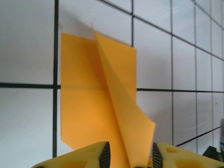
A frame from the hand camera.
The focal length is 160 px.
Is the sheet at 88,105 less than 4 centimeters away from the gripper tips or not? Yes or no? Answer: no
